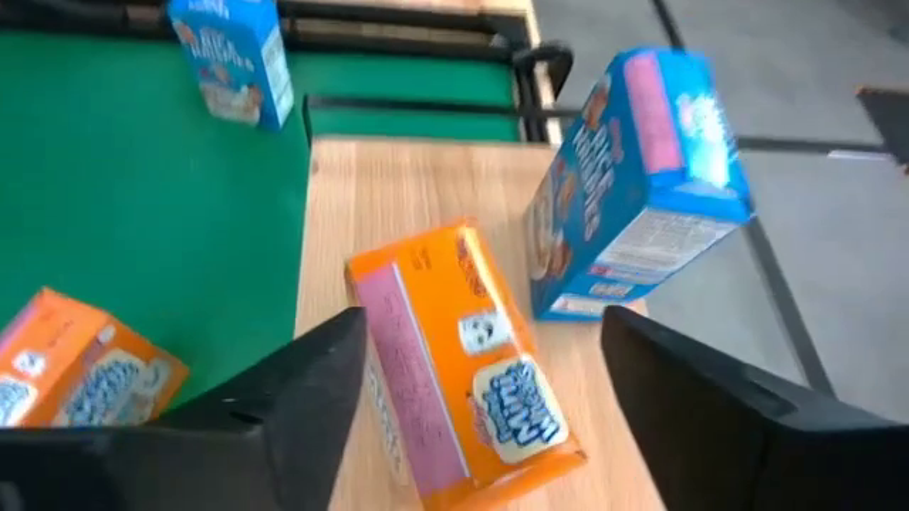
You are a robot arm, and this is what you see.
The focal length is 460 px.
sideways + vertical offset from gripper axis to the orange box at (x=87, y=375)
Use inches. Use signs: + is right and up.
[-8.3, -3.8]
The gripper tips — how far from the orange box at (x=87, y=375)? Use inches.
10.2
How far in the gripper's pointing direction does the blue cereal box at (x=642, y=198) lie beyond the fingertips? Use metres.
0.055
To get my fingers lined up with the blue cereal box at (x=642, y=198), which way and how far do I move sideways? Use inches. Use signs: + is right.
2.1
